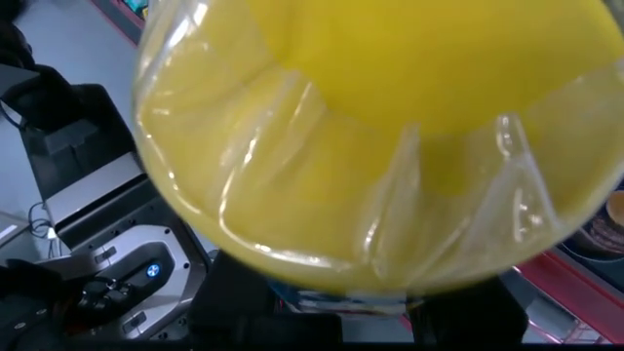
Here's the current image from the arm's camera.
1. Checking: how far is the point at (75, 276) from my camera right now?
40.7 cm
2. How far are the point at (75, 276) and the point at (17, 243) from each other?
145.8 cm
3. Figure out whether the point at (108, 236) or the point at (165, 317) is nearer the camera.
The point at (165, 317)
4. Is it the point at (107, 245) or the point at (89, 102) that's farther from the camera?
The point at (89, 102)
